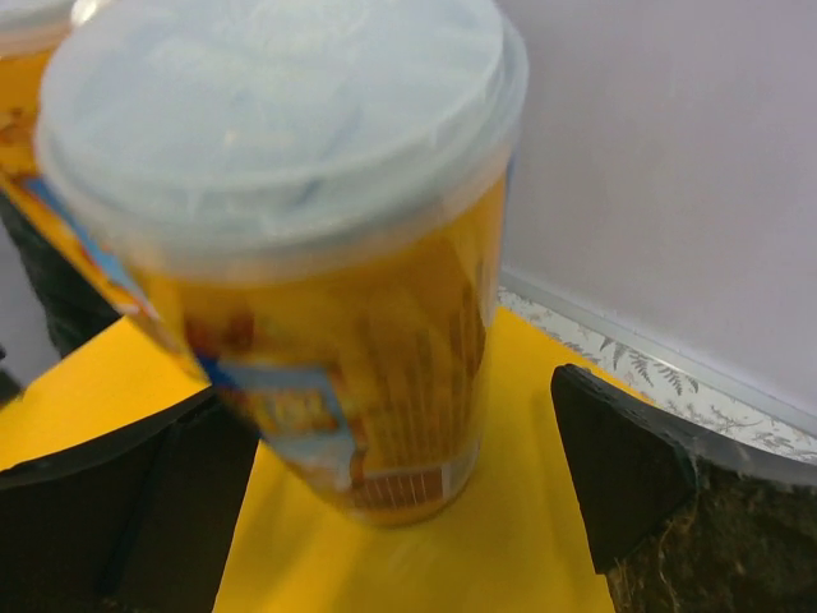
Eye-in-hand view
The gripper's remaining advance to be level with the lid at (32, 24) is 21 mm.
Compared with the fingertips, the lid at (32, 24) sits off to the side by 72 mm left.
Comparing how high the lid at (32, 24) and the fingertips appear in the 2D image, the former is higher.
